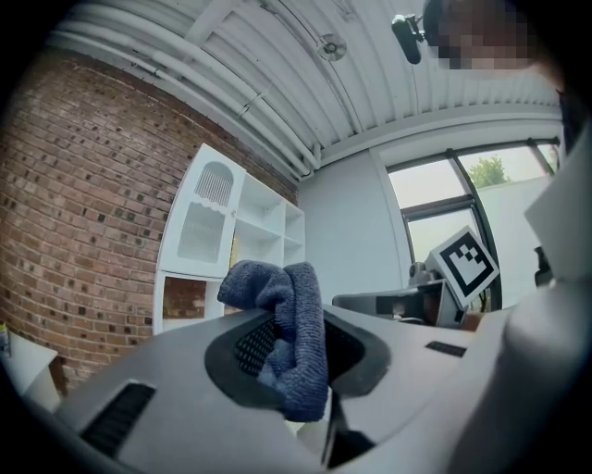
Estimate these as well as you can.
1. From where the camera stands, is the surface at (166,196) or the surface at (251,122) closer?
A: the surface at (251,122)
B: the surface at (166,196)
B
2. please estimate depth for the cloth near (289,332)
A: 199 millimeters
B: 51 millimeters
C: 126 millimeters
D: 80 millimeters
D
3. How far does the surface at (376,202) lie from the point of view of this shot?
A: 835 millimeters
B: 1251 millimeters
B
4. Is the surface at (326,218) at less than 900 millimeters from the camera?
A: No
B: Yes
A
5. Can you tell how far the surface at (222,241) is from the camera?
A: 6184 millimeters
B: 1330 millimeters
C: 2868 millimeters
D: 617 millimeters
D
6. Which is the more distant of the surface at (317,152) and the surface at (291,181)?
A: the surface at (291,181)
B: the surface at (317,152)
A
